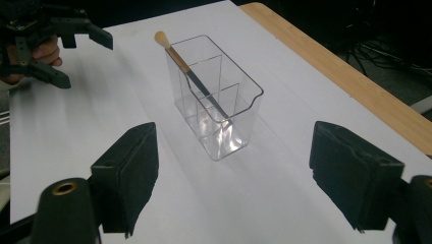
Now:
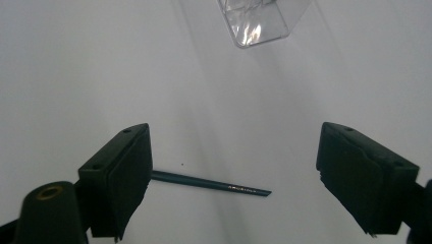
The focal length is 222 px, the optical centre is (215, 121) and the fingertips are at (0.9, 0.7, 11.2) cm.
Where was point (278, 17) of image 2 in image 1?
[237, 133]
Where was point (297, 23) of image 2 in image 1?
[251, 134]
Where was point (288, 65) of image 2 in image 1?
[254, 165]
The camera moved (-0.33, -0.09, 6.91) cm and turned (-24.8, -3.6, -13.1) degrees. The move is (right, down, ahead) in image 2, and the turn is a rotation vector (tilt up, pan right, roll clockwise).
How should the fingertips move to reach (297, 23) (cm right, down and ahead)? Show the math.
Match in image 1: (251, 134)
Lens distortion: small
Corrected for the turn = (251, 134) rotated by (24.8, 3.6, 13.1) degrees = (276, 45)
Shift in y = 45 - 23 = 22 px
Pixels from centre = 45 - 121 = -76 px
Depth = (focal length · move down - pixels from centre · move ahead) / shift = (222 · (-0.09) - (-76) · 6.91) / 22 = (-19.98 - (-525.16)) / 22 = 505.18 / 22 = 23.0 cm
Right of the camera = (x - centre x) · depth / focal length = (297 - 215) · 23.0 / 222 = 8.5 cm
Down from the camera = (y - centre y) · depth / focal length = (23 - 121) · 23.0 / 222 = -10.2 cm
From the fingertips = (right, down, depth) - fingertips = (8.5, -10.2, 23.0) - (0.9, 0.7, 11.2) = (7.6, -10.9, 11.8) cm
If I closed now, would that point be between the fingertips? no
